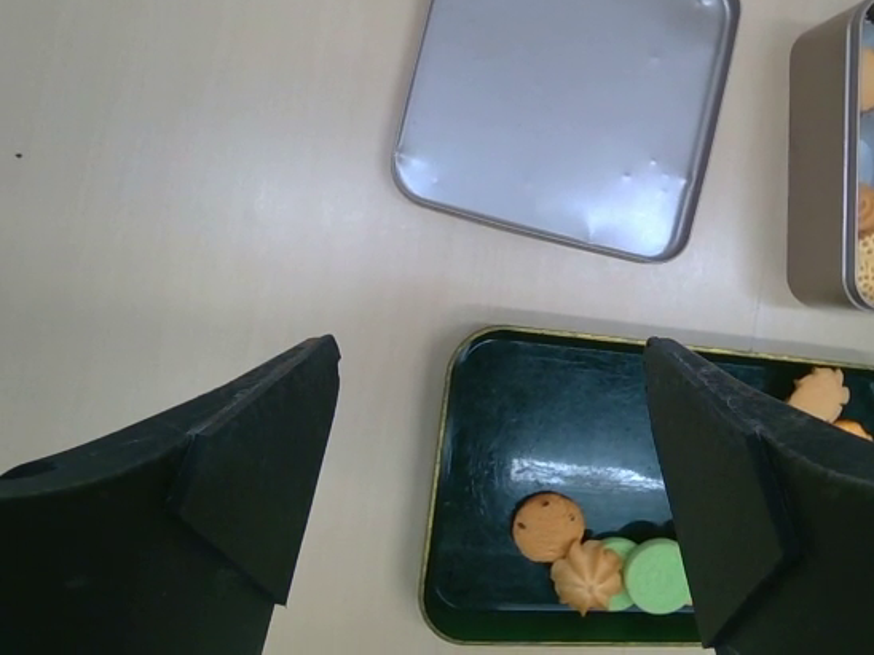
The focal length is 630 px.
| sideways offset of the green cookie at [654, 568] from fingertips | 8.9 cm to the right |
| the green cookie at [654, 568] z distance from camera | 36.9 cm |
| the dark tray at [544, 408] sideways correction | 2.4 cm to the right |
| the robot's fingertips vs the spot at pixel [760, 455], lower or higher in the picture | higher |
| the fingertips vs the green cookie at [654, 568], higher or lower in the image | higher |
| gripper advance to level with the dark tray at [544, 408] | 9.5 cm |
